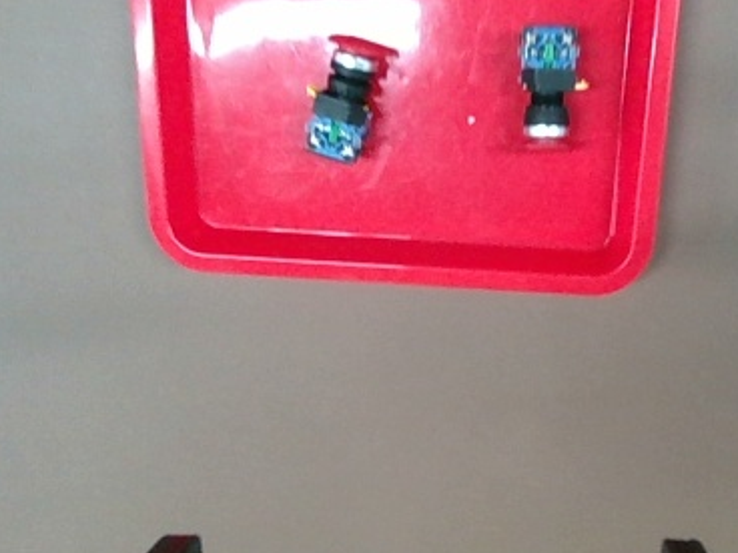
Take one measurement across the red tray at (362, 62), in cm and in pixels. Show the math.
Real size ~ 33.2 cm
Opposite edges: (137, 55), (670, 73)
Size in pixels = sqrt((670 - 137)**2 + (73 - 55)**2) = 533 px
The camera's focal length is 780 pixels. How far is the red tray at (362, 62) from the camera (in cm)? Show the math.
Distance from the camera = focal length * real size / size in pixels = 780 * 33.2 / 533 = 48.6 cm
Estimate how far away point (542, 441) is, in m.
0.581
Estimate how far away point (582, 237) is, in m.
0.532
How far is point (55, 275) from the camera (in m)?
0.561
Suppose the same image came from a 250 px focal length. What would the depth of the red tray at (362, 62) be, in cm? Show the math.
Distance from the camera = focal length * real size / size in pixels = 250 * 33.2 / 533 = 15.6 cm
